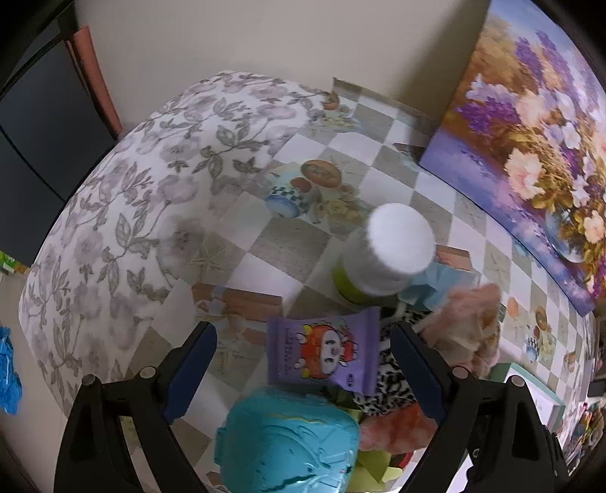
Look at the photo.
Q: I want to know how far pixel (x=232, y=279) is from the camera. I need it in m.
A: About 0.223 meters
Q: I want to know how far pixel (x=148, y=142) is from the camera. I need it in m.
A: About 0.292 meters
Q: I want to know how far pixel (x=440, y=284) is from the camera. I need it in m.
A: About 0.172 meters
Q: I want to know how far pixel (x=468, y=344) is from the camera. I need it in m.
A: About 0.105 meters
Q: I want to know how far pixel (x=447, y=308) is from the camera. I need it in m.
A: About 0.113 meters
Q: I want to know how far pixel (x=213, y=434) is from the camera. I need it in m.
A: About 0.167 meters
